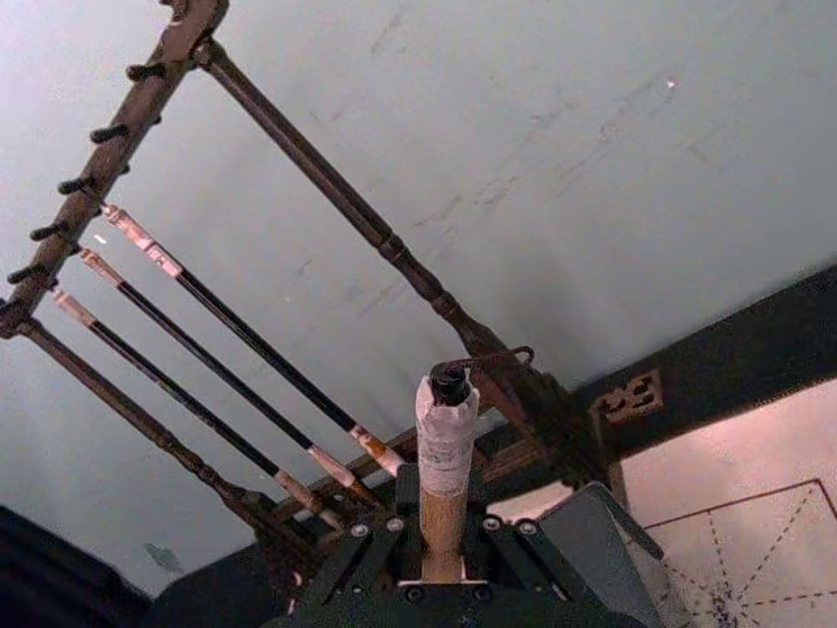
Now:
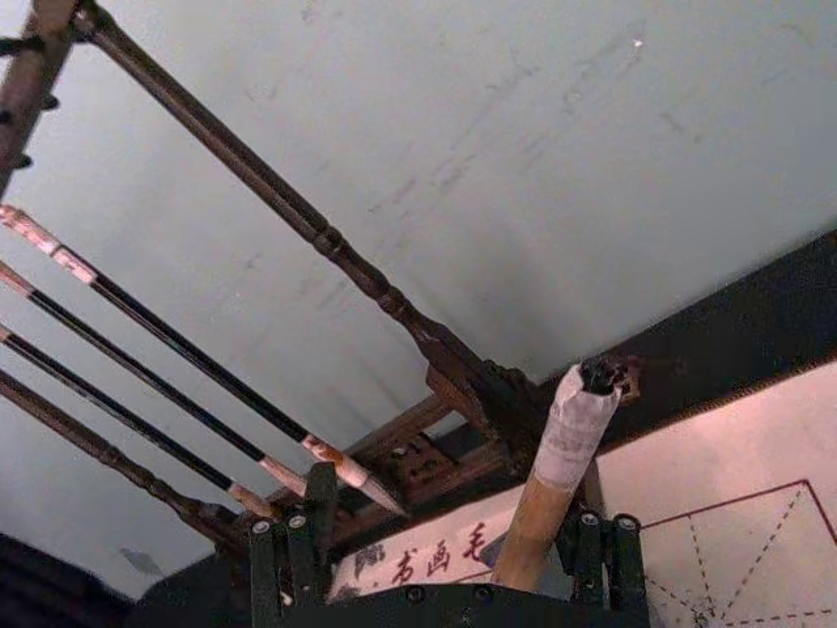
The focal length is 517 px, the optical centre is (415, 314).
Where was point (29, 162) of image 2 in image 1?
[129, 169]
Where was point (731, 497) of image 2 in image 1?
[748, 495]
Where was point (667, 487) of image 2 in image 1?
[688, 486]
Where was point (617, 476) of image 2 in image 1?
[641, 477]
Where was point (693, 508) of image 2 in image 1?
[712, 505]
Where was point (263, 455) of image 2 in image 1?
[311, 444]
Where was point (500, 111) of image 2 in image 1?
[542, 139]
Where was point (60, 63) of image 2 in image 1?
[174, 86]
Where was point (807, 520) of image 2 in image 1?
[818, 514]
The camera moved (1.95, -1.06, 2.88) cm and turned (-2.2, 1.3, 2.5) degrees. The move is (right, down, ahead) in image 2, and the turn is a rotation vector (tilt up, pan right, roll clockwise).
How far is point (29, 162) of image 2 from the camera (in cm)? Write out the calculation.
Match in image 1: (129, 169)
Lens distortion: small
With the camera's turn undone = (129, 169) rotated by (2.2, -1.3, -2.5) degrees = (103, 159)
Shift in x = 103 - 29 = 74 px
Pixels from centre = 103 - 415 = -312 px
Depth = (focal length × move right - pixels from centre × move ahead) / shift = (517 × 1.95 - (-312) × 2.88) / 74 = (1008.15 - (-898.56)) / 74 = 1906.71 / 74 = 25.8 cm
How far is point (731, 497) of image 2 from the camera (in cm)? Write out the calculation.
Match in image 1: (748, 495)
Lens distortion: small
With the camera's turn undone = (748, 495) rotated by (2.2, -1.3, -2.5) degrees = (735, 457)
Shift in y = 457 - 497 = -40 px
Pixels from centre = 457 - 314 = 143 px
Depth = (focal length × move down - pixels from centre × move ahead) / shift = (517 × (-1.06) - 143 × 2.88) / (-40) = (-548.02 - 411.84) / (-40) = -959.86 / (-40) = 24.0 cm
